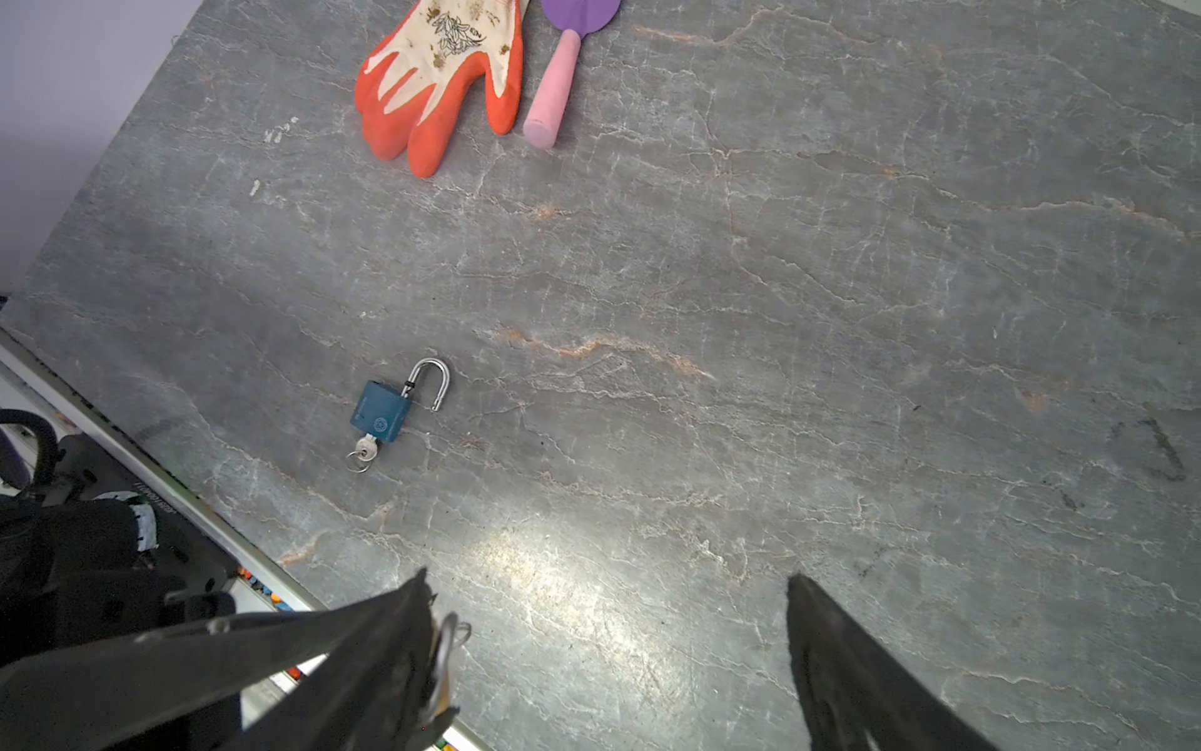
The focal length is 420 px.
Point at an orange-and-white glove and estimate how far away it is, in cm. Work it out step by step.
Position in the image: (456, 40)
Endpoints: (358, 79), (519, 92)
Span in the image = √((519 - 358)² + (92 - 79)²) = 162 px
Actual span ≈ 14.0 cm
Distance = focal length × actual span / span in the image = 420 × 14.0 / 162 = 36.3 cm
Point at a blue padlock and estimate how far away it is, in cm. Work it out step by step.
Position in the image: (381, 410)
Endpoints: (368, 382), (402, 422)
Span in the image = √((402 - 368)² + (422 - 382)²) = 52 px
Actual span ≈ 4.1 cm
Distance = focal length × actual span / span in the image = 420 × 4.1 / 52 = 33.1 cm
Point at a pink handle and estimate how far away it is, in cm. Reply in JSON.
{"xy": [544, 118], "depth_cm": 31.7}
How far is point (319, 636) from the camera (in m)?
0.11
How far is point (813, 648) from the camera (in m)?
0.08
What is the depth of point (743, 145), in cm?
33.9
